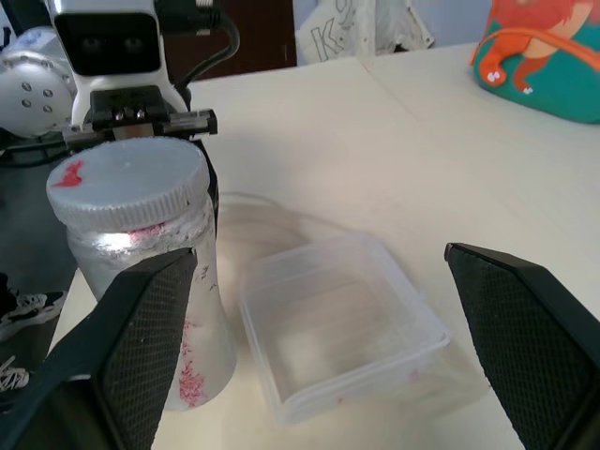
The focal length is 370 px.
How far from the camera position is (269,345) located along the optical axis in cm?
24.7

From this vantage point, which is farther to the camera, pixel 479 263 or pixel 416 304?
pixel 416 304

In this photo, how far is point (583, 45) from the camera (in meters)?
0.408

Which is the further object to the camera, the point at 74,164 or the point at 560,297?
the point at 74,164

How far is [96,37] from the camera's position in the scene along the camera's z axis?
6.64 inches

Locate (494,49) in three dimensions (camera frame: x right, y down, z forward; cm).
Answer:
(26.4, -23.6, 48.9)

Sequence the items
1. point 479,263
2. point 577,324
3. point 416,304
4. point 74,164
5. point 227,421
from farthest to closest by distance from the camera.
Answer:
point 416,304 > point 227,421 > point 74,164 > point 479,263 > point 577,324

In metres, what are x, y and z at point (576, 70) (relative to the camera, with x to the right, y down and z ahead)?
(0.315, -0.175, 0.414)

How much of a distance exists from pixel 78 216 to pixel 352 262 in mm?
220

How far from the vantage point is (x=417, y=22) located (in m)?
1.090

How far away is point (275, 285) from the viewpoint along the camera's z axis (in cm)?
28.6

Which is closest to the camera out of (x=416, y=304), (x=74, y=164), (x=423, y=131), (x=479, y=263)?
(x=479, y=263)

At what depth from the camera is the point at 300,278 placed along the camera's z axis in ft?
0.949

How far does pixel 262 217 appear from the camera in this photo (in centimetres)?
34.9

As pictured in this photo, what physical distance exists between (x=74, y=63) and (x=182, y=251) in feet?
0.454

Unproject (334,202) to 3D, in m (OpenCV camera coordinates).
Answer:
(0.036, -0.022, 0.357)

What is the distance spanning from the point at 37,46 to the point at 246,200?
199 millimetres

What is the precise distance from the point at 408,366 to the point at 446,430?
0.040m

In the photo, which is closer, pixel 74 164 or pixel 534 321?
pixel 534 321

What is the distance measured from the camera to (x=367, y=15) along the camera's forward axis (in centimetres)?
121.2

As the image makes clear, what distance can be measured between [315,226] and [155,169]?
22.0cm

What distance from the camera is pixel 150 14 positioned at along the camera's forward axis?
171mm

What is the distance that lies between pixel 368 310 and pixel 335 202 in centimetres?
12.5
